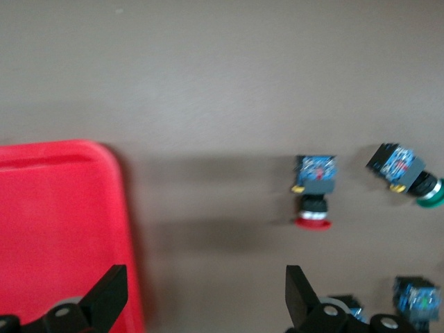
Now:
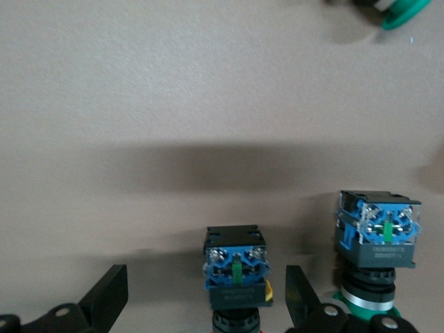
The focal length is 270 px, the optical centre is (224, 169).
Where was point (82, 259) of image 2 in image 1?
[260, 315]
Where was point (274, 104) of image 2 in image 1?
[362, 236]
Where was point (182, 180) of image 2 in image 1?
[314, 274]
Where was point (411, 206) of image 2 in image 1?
[436, 288]
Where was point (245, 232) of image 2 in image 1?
[348, 301]
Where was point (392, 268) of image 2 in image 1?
[428, 322]
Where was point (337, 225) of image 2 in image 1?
[394, 295]
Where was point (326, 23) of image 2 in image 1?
[388, 198]
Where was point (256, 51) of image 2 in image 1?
[354, 212]
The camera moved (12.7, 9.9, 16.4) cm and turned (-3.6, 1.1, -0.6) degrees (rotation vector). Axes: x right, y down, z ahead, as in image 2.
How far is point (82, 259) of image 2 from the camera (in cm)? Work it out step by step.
Match in image 1: (260, 315)
Lens distortion: small
With the camera's turn undone = (260, 315) rotated by (3.6, -1.1, 0.6) degrees = (252, 294)
Shift in x = 252 - 82 = 170 px
Pixels from centre = 252 - 224 = 28 px
Depth = (focal length * move right - pixels from centre * move ahead) / shift = (270 * 12.7 - 28 * 16.4) / 170 = (3429 - 459.2) / 170 = 2969.8 / 170 = 17.5 cm
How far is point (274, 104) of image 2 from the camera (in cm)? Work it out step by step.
Match in image 1: (362, 236)
Lens distortion: small
With the camera's turn undone = (362, 236) rotated by (3.6, -1.1, 0.6) degrees = (353, 219)
Shift in y = 219 - 104 = 115 px
Pixels from centre = 219 - 169 = 50 px
Depth = (focal length * move down - pixels from centre * move ahead) / shift = (270 * 9.9 - 50 * 16.4) / 115 = (2673 - 820) / 115 = 1853 / 115 = 16.1 cm
